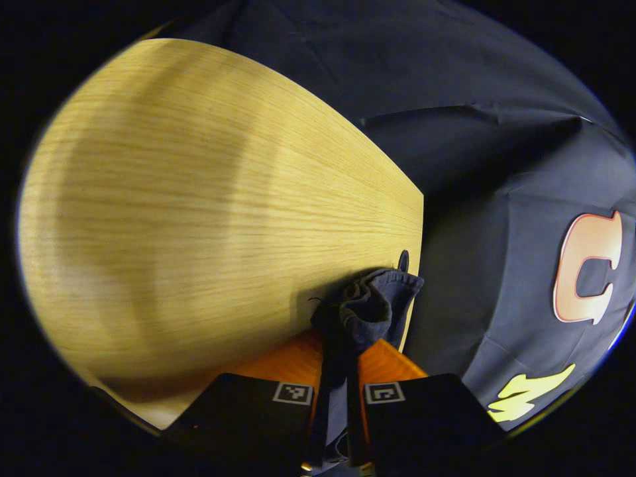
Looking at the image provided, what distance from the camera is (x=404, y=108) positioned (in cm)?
37.0

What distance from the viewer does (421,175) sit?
1.430ft

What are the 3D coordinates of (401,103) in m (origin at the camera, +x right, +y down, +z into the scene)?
(0.176, -0.354, 0.361)

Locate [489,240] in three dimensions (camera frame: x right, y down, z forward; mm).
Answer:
(341, 2, 324)

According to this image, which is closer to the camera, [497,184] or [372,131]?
[497,184]

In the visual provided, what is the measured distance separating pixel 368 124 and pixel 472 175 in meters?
0.29

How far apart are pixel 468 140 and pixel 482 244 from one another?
10.45 inches

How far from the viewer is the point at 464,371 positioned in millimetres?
320

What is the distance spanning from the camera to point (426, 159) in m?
0.42

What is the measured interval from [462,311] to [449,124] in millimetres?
476

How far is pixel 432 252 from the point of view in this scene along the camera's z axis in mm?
420

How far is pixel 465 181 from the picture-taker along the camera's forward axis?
0.36 m

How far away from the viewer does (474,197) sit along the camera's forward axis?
1.151 feet

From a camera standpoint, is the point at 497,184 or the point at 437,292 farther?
the point at 437,292

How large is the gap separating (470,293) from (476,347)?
0.512 ft

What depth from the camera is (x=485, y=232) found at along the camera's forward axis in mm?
330

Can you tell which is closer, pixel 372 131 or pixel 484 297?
pixel 484 297

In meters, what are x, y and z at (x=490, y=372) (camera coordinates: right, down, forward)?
(0.397, 0.368, 0.273)

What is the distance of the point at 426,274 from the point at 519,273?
0.709 ft

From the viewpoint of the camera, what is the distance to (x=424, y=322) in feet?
1.37

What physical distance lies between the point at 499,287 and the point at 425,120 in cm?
44.8
